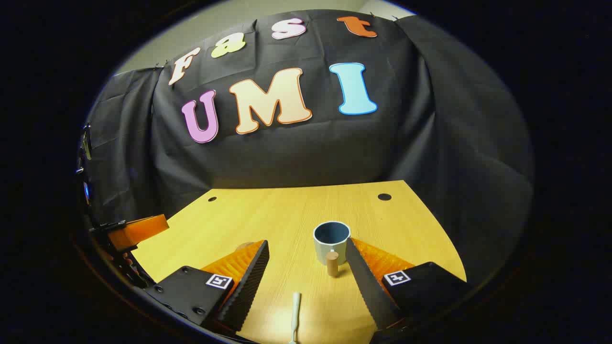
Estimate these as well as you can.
[request] I want to know how far the wooden handle seen at 332,263 is from the camera. (Unit: cm)
[reply] It's about 22.3 cm away.
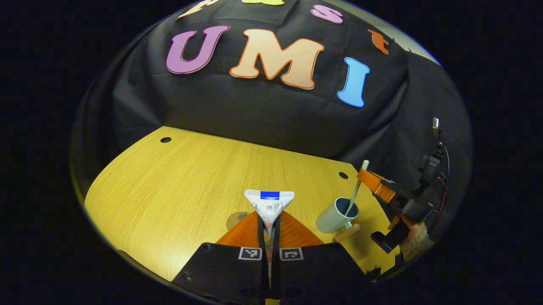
[request] I want to know how far the grey cup seen at 330,220 is from the camera. (Unit: cm)
[reply] It's about 26.7 cm away.
